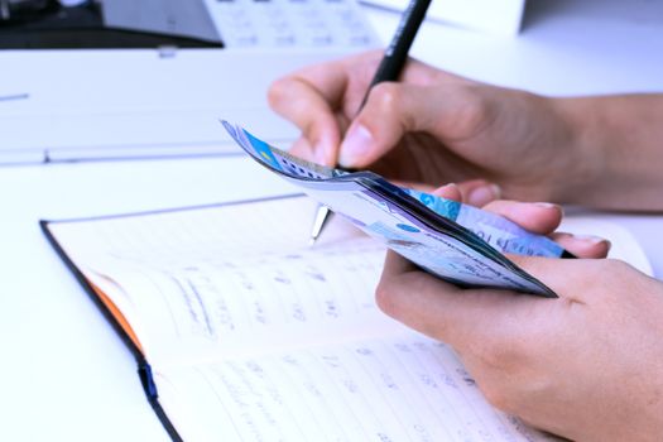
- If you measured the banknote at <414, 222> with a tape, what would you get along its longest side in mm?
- My estimate is 130 mm.
